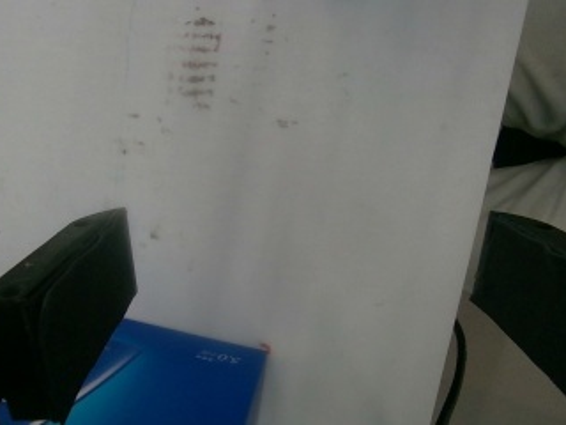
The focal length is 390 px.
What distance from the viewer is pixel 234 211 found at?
319 millimetres

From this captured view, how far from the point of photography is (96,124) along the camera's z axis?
0.323 m

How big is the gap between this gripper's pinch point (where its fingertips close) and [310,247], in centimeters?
20.5

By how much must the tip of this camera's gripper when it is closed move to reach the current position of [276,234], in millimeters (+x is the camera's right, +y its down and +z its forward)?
(-10, 11, 204)

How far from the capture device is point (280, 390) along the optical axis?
1.088ft

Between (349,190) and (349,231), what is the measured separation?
3.3 centimetres

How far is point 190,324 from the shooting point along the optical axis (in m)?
0.333

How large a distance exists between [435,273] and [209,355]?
19.2 centimetres

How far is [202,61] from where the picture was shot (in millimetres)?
309

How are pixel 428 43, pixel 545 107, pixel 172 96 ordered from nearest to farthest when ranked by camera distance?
pixel 428 43 < pixel 172 96 < pixel 545 107

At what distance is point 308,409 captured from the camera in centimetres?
33.1

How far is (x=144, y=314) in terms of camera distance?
13.25 inches

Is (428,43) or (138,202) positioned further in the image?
(138,202)

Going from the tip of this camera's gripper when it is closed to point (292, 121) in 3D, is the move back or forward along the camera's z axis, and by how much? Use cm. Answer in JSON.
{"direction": "forward", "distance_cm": 19.4}

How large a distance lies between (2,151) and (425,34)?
1.220 feet

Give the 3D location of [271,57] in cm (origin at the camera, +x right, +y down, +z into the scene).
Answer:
(-0.9, -12.3, 30.4)

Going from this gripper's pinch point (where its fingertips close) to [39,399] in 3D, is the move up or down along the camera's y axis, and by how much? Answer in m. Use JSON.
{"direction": "down", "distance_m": 0.025}

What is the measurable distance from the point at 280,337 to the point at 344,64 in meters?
0.228

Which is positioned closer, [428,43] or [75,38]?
[428,43]

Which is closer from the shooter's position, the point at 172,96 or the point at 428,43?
the point at 428,43

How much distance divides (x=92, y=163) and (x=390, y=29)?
10.52 inches

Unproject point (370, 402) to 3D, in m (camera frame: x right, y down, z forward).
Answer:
(0.073, 0.160, 0.326)

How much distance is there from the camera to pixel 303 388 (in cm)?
33.0

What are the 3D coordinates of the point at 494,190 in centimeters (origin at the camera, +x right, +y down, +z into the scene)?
(24.6, -2.6, 45.7)

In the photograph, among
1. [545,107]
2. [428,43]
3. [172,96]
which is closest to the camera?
[428,43]

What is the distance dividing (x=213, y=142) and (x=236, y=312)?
5.71 inches

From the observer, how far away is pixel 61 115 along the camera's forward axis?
1.068ft
